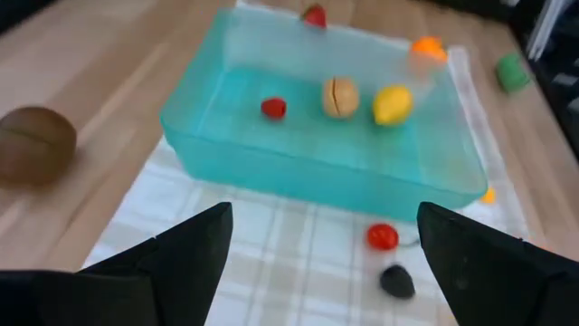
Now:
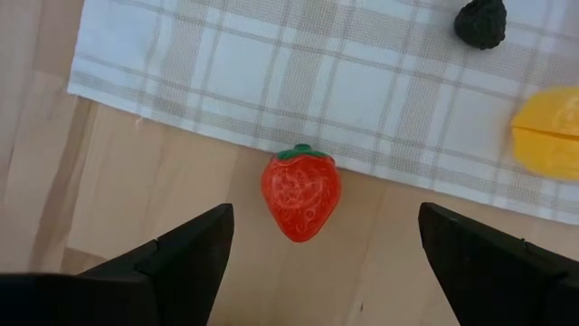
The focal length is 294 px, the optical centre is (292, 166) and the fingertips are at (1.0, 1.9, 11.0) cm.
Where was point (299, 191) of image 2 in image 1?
out of view
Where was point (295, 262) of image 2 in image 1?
out of view
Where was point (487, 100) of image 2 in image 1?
out of view
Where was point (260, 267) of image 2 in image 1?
out of view
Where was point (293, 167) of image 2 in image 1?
out of view
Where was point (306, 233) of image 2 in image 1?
out of view
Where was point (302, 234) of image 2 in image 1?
out of view
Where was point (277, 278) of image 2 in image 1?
out of view
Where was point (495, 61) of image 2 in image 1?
[414, 308]
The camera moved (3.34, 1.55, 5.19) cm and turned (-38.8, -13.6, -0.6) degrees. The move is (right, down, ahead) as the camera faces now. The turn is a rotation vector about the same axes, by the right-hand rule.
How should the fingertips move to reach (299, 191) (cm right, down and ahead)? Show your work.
Match in image 1: out of view, so can't triangulate
Depth by eye ≈ 13.9 cm
Right of the camera = (x - centre x) · depth / focal length = (299 - 292) · 13.9 / 294 = 0.3 cm
Down from the camera = (y - centre y) · depth / focal length = (191 - 166) · 13.9 / 294 = 1.2 cm
From the fingertips = (right, down, depth) - fingertips = (0.3, 1.2, 13.9) - (1.0, 1.9, 11.0) = (-0.7, -0.7, 2.9) cm
Between the fingers? no
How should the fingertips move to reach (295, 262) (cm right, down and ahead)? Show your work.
Match in image 1: out of view, so can't triangulate
Depth by eye ≈ 18.0 cm
Right of the camera = (x - centre x) · depth / focal length = (295 - 292) · 18.0 / 294 = 0.2 cm
Down from the camera = (y - centre y) · depth / focal length = (262 - 166) · 18.0 / 294 = 5.9 cm
From the fingertips = (right, down, depth) - fingertips = (0.2, 5.9, 18.0) - (1.0, 1.9, 11.0) = (-0.8, 4.0, 7.0) cm
Between the fingers? no
